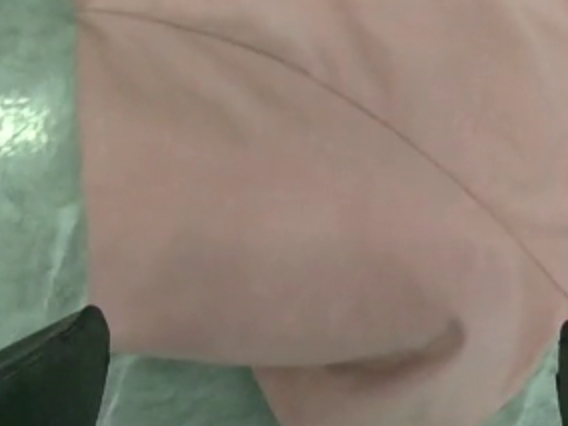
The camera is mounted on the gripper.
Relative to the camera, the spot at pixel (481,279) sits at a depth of 304 mm.
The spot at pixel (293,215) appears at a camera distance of 283 mm.
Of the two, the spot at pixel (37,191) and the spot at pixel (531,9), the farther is the spot at pixel (531,9).
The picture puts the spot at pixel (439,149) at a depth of 298 mm.
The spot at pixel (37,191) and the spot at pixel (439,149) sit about 145 mm from each other.
